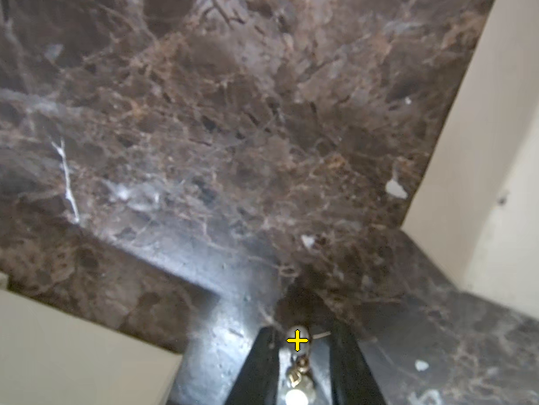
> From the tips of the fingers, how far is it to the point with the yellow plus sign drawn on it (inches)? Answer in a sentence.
The point with the yellow plus sign drawn on it is located 0.1 in from the end effector's fingertips.
